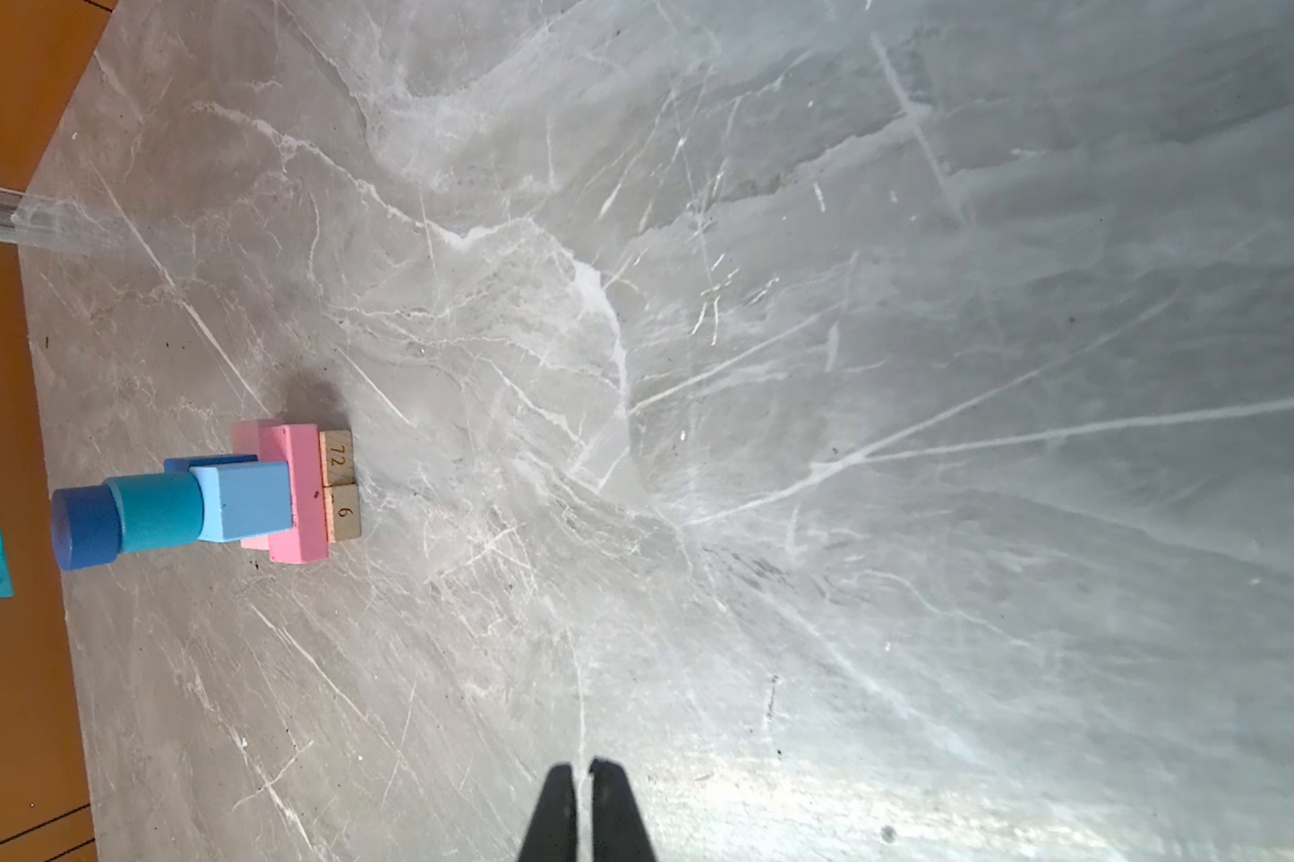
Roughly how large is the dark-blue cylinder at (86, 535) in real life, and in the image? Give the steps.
Actual size ≈ 2.9 cm
Edge pixels: (82, 487), (90, 567)
Apparent size = √((90 - 82)² + (567 - 487)²) = 80 px
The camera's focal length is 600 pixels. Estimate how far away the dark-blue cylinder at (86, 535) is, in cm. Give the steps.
Depth = focal length · actual size / apparent size = 600 · 2.9 / 80 = 21.8 cm
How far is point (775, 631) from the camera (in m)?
0.174
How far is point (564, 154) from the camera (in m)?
0.208
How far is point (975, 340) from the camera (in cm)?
14.1
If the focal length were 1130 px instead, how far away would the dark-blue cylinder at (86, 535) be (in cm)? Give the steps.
Depth = focal length · actual size / apparent size = 1130 · 2.9 / 80 = 41.0 cm
